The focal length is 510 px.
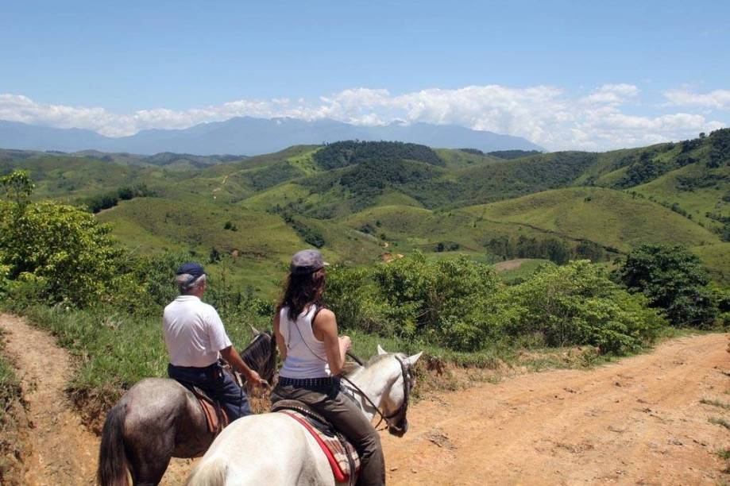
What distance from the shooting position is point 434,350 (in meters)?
11.1

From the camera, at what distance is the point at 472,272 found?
1692 cm

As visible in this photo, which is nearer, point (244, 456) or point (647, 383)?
point (244, 456)

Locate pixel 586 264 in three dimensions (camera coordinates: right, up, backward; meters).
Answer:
(8.19, -0.78, -18.72)

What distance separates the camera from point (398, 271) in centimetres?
1703

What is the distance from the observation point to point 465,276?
1658cm

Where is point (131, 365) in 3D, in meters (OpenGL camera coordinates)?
(-2.82, -1.48, -6.11)

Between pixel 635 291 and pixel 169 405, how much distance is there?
2560 cm

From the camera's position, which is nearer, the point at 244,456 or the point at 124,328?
the point at 244,456

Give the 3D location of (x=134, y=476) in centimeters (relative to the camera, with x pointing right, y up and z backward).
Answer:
(-170, -172, -373)

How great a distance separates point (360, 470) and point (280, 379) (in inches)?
35.5

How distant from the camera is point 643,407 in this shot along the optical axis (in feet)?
31.9

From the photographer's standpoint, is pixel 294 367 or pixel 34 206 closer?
pixel 294 367

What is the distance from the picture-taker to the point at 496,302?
16594 millimetres

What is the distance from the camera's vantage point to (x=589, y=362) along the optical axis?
13.5m

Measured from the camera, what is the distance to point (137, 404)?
367cm

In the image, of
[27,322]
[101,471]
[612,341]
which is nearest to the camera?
[101,471]

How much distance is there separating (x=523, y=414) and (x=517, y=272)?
167 feet

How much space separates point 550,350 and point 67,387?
12.5 metres

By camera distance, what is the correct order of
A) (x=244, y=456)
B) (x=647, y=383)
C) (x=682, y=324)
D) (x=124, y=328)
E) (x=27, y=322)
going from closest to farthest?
1. (x=244, y=456)
2. (x=27, y=322)
3. (x=124, y=328)
4. (x=647, y=383)
5. (x=682, y=324)

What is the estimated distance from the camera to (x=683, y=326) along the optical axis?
22531 millimetres

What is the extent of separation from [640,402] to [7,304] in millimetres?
11125

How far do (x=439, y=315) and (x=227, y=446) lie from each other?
44.4ft
